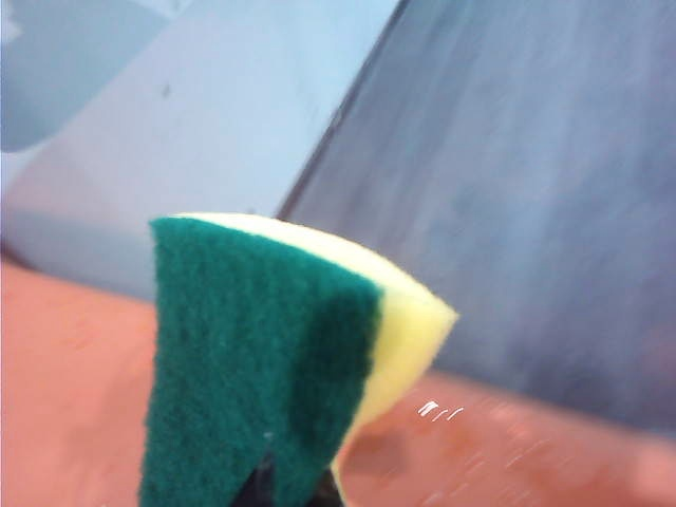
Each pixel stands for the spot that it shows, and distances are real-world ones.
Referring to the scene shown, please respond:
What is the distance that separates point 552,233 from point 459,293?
10.77 inches

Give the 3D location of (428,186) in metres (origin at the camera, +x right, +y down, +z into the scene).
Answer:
(0.230, -0.180, 1.313)

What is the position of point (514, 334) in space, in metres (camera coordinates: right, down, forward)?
(0.363, 0.175, 1.023)

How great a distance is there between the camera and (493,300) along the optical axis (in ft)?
3.533

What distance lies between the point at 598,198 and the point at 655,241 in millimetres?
164

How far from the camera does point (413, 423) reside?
264mm

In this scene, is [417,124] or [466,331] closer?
[466,331]

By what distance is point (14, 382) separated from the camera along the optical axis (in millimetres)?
327

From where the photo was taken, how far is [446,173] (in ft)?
4.360

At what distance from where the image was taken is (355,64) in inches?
60.22

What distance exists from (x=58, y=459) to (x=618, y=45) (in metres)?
1.763

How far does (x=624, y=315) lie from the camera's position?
1002 mm

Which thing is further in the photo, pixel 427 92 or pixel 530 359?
pixel 427 92

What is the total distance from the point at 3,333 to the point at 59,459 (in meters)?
0.124

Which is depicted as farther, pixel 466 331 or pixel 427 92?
pixel 427 92

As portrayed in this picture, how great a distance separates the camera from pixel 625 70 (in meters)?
1.428

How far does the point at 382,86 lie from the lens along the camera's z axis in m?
1.617
